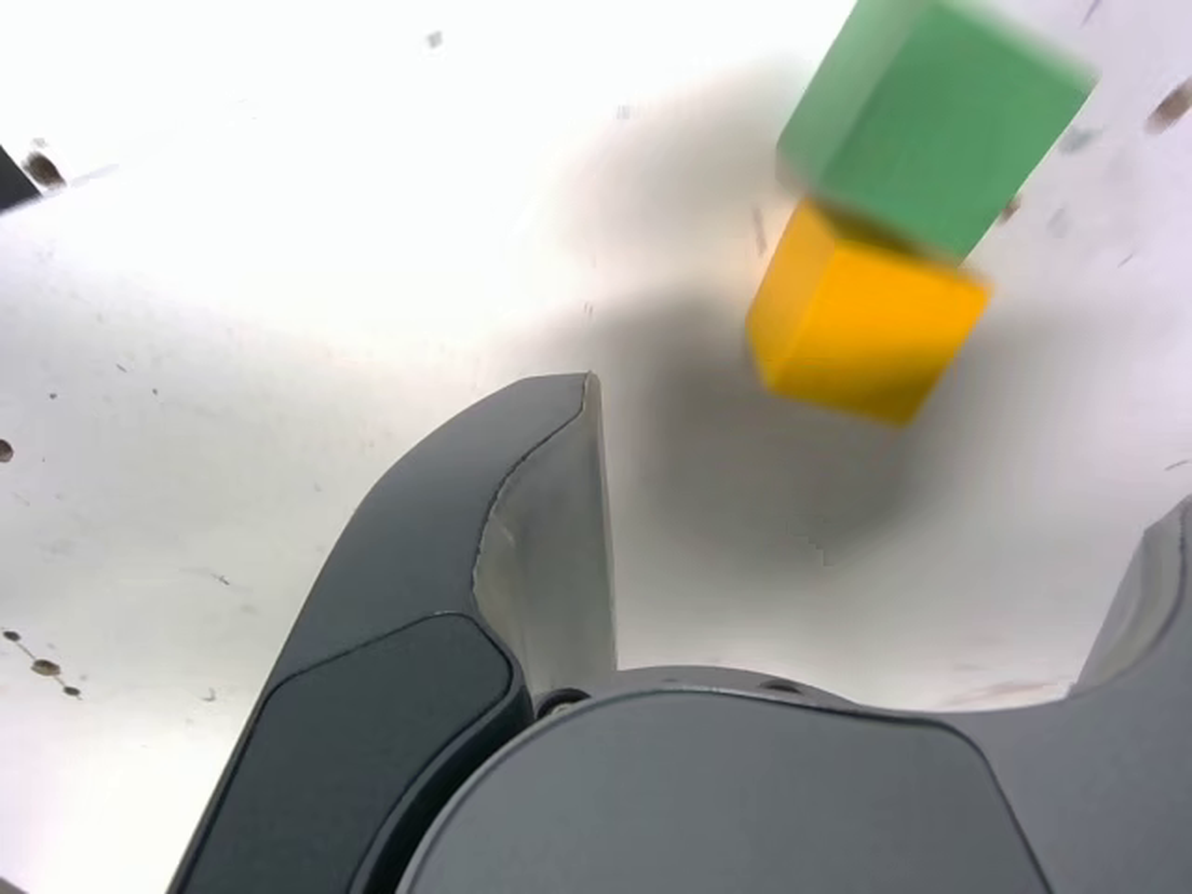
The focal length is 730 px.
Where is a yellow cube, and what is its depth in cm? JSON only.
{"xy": [859, 321], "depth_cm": 16.7}
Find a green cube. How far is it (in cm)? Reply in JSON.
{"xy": [934, 107], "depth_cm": 14.6}
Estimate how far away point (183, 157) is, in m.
0.19
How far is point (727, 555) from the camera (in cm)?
26.6
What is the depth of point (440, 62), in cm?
17.6
